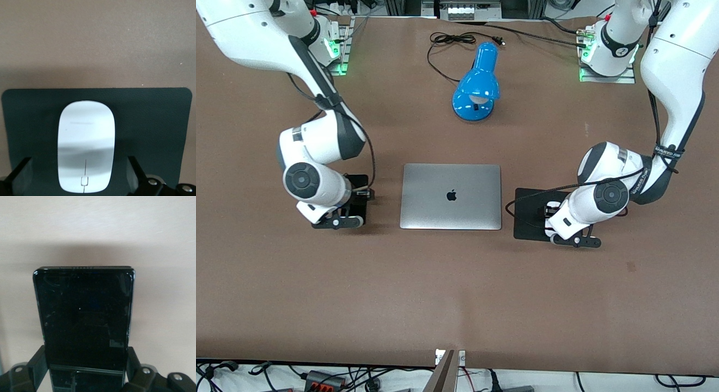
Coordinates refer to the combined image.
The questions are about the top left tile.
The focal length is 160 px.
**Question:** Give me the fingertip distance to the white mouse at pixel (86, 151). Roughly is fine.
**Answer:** 10 mm.

